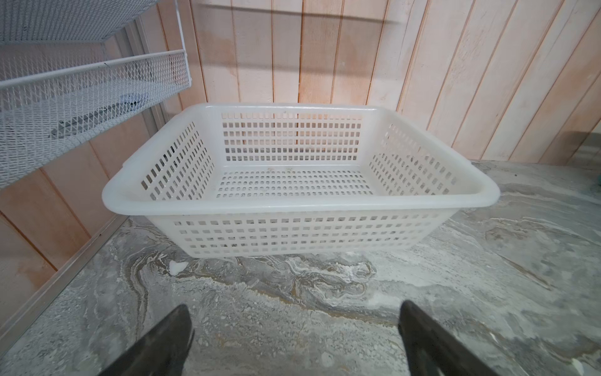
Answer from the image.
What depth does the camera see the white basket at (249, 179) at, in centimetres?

Approximately 36.8 centimetres

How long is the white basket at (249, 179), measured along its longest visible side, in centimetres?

Approximately 34.8 centimetres

